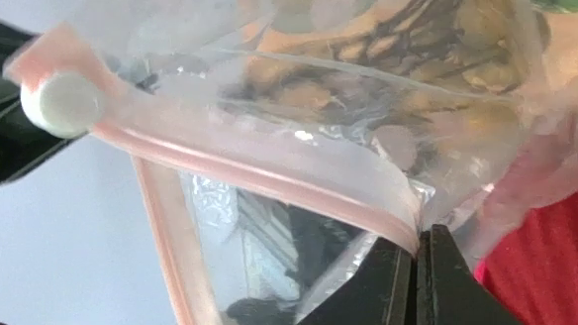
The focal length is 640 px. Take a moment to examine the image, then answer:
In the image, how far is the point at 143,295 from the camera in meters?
1.013

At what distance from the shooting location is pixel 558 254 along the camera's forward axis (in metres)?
0.361

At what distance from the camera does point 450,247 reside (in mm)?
121

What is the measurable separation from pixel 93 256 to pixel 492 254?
68.0 cm

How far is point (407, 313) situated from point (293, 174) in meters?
0.028

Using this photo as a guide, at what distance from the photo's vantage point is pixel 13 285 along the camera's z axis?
36.49 inches

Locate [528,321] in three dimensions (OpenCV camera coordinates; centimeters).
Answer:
(15.8, 10.6, 40.1)

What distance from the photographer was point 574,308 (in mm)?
363

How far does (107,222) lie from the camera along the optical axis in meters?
0.947

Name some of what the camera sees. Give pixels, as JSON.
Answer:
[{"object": "slider", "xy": [63, 100]}, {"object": "strip", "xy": [249, 170]}]

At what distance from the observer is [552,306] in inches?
14.87

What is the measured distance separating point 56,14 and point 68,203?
0.833 ft

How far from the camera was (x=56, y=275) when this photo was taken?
946 mm

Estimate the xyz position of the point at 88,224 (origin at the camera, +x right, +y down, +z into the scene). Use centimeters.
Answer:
(-26.5, 8.4, 93.6)
